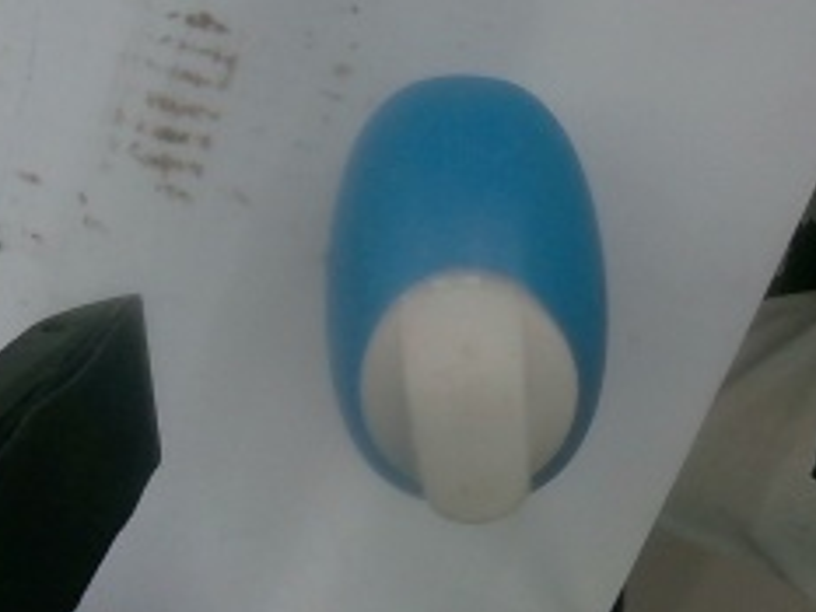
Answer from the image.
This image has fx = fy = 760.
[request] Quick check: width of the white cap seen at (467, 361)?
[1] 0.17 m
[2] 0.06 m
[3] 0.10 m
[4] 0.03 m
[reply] 4
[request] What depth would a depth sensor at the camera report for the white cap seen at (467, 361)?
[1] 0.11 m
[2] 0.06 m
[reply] 1
